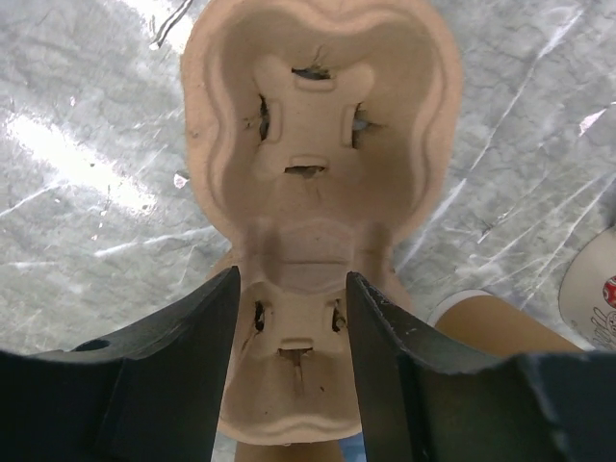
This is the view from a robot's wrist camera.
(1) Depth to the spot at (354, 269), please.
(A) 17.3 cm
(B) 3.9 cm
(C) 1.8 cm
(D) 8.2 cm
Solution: (A)
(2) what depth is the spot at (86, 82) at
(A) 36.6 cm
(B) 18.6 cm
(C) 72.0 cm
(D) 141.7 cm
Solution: (B)
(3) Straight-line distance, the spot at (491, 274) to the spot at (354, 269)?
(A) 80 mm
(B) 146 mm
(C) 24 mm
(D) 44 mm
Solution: (B)
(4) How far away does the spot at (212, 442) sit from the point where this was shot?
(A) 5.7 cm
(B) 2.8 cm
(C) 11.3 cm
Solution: (C)
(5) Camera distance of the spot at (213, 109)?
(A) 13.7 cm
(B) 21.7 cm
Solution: (A)
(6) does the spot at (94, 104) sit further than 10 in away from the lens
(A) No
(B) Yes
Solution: (A)
